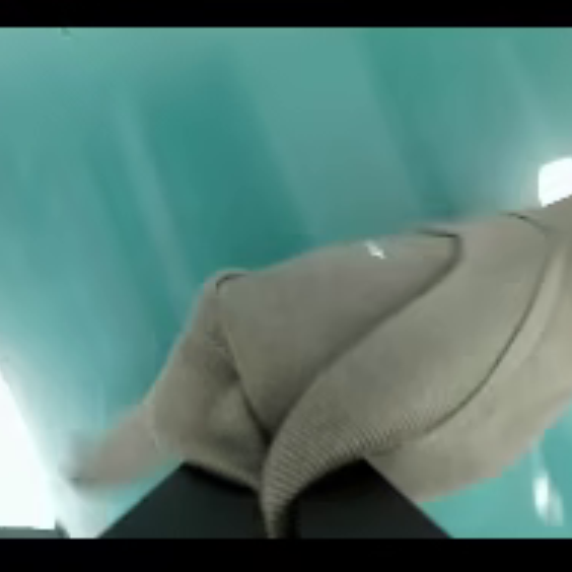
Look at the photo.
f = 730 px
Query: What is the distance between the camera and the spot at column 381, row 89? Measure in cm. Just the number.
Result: 52.3
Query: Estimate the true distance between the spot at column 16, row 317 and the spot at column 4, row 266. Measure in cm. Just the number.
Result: 3.4
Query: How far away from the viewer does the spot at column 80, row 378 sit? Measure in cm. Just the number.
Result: 46.2
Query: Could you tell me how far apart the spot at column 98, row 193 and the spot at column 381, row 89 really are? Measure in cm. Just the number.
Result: 21.1
